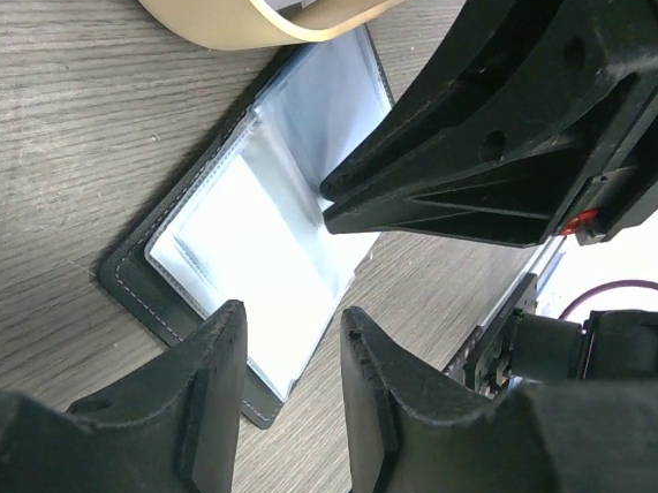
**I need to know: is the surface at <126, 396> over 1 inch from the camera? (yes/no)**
Yes.

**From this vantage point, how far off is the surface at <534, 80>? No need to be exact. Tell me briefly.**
Close to 5 inches.

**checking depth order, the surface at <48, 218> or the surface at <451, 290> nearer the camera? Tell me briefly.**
The surface at <48, 218>.

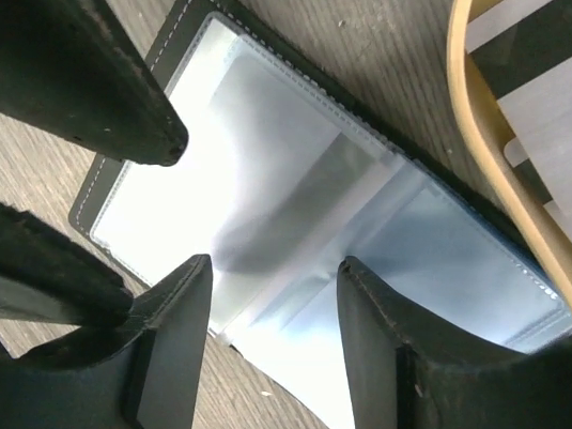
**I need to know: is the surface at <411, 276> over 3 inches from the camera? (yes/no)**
Yes.

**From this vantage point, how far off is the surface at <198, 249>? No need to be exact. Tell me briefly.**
Close to 6 inches.

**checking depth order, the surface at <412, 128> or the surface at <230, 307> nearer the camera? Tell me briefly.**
The surface at <412, 128>.

